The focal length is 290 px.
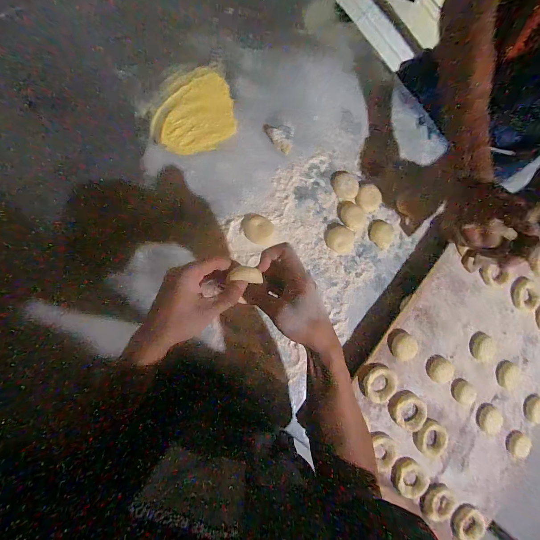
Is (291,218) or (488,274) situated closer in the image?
(291,218)

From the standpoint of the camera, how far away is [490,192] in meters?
0.492

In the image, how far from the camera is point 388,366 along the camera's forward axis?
0.519m

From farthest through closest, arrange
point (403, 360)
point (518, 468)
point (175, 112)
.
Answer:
point (518, 468) > point (403, 360) > point (175, 112)

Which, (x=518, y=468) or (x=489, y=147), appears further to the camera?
(x=518, y=468)

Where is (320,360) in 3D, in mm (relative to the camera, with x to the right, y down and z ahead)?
(60, 108, 342)

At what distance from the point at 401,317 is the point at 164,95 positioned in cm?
56.2

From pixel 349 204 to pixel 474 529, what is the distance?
68.1 centimetres

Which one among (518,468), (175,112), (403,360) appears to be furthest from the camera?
(518,468)

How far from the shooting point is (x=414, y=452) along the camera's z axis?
0.529 m

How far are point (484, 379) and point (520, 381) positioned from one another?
103mm

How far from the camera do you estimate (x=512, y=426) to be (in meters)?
0.590

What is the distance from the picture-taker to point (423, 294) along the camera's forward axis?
1.809 feet

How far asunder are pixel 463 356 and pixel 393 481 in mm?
269

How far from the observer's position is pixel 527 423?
1.985ft

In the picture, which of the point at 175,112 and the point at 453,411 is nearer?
the point at 175,112

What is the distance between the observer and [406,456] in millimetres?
524

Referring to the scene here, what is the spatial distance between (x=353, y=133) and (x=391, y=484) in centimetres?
64.9

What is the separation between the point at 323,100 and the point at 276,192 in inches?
7.71

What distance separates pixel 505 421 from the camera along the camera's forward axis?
0.587 metres

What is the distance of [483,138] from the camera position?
1.586 ft

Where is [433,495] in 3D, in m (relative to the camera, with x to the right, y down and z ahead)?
(0.305, 0.422, 0.536)

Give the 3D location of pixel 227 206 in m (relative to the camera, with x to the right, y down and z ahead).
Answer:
(-0.074, -0.109, 0.491)
